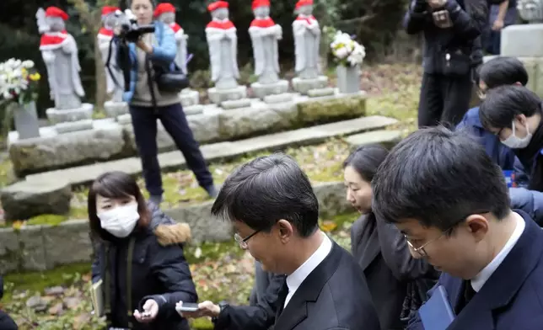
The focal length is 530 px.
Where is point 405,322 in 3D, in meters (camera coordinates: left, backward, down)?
(-0.58, -2.30, 0.69)

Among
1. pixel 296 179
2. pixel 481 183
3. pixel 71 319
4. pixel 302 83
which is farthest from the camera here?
pixel 302 83

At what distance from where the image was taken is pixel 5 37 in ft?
33.3

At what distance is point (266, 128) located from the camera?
262 inches

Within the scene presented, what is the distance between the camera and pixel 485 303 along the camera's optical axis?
3.88ft

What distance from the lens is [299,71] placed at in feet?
23.4

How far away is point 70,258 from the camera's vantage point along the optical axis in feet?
14.9

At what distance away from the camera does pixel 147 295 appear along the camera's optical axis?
268 centimetres

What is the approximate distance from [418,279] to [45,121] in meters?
7.65

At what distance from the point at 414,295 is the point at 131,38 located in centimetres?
292

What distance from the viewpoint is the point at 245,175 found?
1617 mm

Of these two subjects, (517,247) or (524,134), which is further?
(524,134)

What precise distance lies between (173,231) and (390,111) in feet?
20.0

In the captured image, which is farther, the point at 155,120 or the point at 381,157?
the point at 155,120

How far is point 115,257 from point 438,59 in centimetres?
311

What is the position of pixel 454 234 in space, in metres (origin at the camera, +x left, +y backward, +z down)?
(-0.42, -1.21, 0.16)

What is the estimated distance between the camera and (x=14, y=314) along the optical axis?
4.03m

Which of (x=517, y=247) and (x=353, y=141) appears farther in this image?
(x=353, y=141)

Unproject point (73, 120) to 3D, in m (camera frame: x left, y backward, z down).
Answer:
(2.19, -5.84, -0.49)

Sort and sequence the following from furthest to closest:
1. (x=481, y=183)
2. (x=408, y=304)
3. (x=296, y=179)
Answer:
(x=408, y=304)
(x=296, y=179)
(x=481, y=183)

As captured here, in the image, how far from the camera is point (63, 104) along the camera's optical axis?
5.80m

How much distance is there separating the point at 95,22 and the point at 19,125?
3869 millimetres

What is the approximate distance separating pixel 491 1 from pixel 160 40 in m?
3.36
